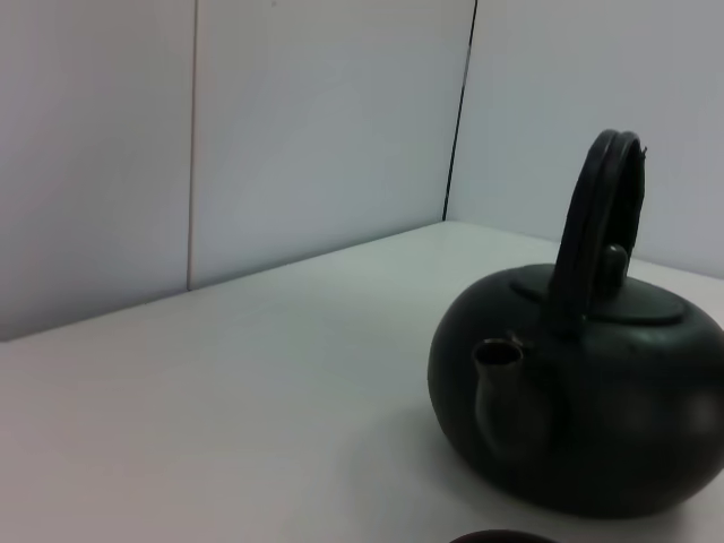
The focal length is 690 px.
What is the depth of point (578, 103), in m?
0.744
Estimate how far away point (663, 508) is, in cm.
28.0
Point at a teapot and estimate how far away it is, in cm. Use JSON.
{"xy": [588, 420], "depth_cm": 25.6}
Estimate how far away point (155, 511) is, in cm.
27.1
